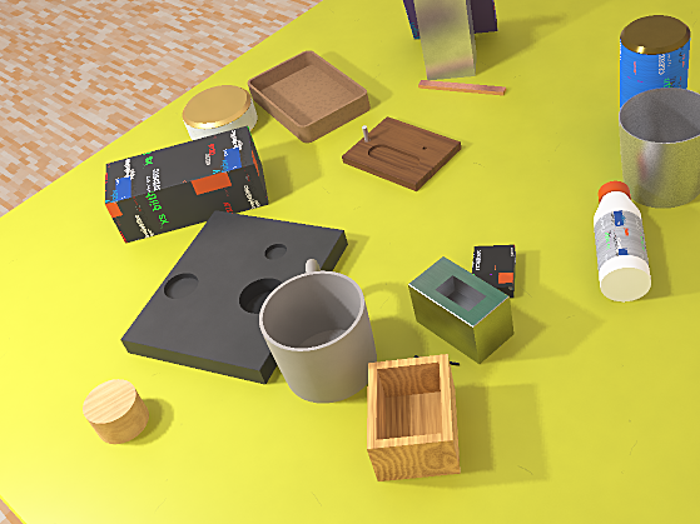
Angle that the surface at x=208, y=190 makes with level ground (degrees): 90
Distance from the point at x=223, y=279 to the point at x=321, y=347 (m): 0.20
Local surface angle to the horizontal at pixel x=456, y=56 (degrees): 90
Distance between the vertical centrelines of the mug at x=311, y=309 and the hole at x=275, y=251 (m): 0.15
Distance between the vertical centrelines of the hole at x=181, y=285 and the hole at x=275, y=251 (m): 0.10
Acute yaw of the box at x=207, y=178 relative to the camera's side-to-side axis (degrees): 10
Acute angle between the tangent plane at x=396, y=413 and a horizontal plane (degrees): 0
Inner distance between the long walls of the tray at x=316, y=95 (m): 0.09
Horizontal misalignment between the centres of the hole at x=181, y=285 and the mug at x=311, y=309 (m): 0.19
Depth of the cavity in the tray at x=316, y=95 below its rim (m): 0.02
